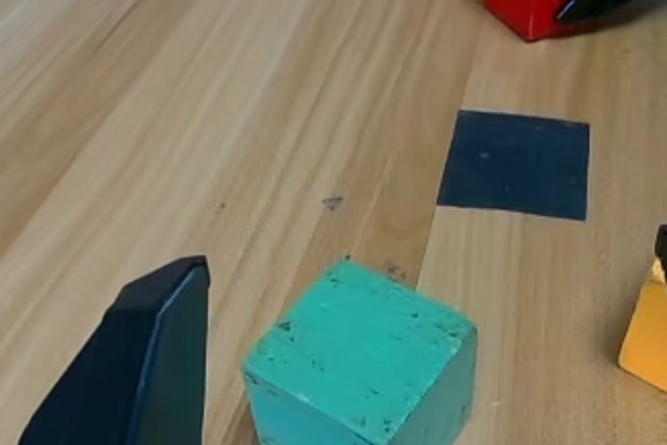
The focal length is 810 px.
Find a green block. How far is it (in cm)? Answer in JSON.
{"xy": [362, 376], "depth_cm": 17.7}
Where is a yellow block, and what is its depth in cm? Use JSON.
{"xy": [651, 356], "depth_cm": 20.9}
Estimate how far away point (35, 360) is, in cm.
23.3
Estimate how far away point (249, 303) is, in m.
0.246
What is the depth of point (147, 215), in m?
0.277
